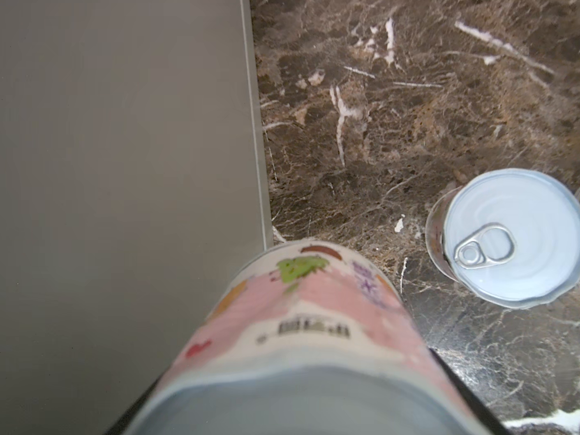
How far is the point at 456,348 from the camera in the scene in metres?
0.211

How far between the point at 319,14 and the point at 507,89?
17.7 cm

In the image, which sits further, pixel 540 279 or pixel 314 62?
pixel 314 62

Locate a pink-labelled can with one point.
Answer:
(298, 317)

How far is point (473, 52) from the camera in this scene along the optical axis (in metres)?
0.215

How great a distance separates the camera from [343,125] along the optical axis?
0.804ft

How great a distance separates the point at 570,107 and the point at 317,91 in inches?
7.89

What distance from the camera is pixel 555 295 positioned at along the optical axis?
5.68 inches

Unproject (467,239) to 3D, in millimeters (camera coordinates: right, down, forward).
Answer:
(107, 12, 159)

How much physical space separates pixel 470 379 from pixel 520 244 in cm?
11.7

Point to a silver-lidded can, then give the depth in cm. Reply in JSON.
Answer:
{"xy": [511, 237], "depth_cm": 15.1}

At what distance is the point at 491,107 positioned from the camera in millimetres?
210

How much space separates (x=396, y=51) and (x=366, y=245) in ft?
0.534

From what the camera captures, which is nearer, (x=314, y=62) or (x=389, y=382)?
(x=389, y=382)

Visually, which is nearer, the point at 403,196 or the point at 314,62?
the point at 403,196

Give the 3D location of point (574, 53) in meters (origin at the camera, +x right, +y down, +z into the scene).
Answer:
(0.219, -0.118, 0.194)

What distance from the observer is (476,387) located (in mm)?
206

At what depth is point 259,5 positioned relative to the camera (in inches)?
10.86

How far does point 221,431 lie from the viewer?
48 mm
